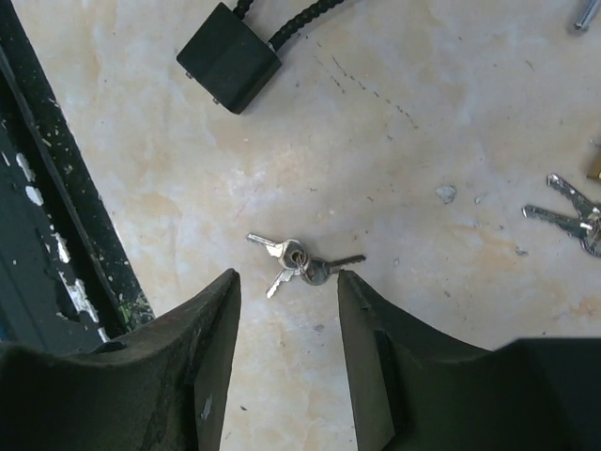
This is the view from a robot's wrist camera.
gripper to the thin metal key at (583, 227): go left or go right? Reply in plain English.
To reach the thin metal key at (583, 227), the hand has to go right.
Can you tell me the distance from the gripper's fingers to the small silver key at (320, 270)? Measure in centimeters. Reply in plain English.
Distance from the claw tips to the small silver key at (320, 270) is estimated at 3.5 cm.
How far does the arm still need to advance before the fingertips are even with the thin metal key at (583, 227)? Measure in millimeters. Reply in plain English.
The thin metal key at (583, 227) lies ahead of the gripper tips, along the gripper axis, by 21 mm.
